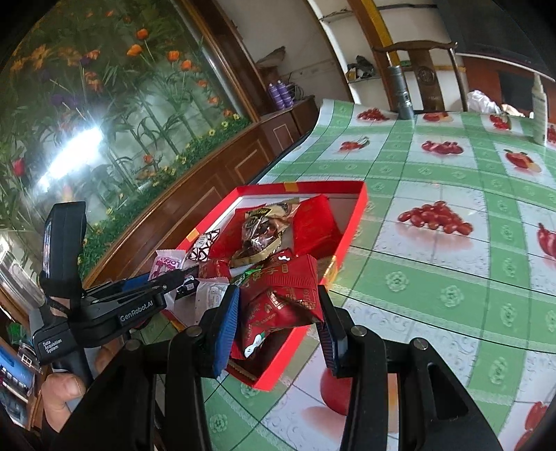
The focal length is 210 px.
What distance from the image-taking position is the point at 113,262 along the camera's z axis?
759mm

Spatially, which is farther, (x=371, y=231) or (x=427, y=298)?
(x=371, y=231)

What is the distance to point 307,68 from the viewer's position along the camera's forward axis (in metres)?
1.318

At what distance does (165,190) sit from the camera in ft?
3.147

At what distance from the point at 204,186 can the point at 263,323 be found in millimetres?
1102

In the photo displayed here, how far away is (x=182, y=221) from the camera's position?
1.018m

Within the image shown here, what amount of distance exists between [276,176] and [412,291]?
362mm

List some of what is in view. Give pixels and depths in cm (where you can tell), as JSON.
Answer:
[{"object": "grey bottle", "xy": [399, 90], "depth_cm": 38.8}, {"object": "dark red snack packet", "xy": [278, 305], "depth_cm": 9.4}, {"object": "chair", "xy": [423, 72]}, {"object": "white bottle", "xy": [539, 111]}]

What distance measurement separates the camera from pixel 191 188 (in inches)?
40.48

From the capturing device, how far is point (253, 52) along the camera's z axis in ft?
4.340

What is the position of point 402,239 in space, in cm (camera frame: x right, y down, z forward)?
(13.8, 0.5, 20.3)

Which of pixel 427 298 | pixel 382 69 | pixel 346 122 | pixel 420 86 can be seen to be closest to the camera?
pixel 427 298

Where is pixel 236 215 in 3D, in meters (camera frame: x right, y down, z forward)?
(-0.064, -0.033, 0.355)

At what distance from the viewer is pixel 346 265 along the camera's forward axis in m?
0.216

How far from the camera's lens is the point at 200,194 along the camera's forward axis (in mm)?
1074

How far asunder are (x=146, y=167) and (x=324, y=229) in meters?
1.025

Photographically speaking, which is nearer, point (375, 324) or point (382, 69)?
point (375, 324)

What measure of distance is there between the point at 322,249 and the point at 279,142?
1377 millimetres
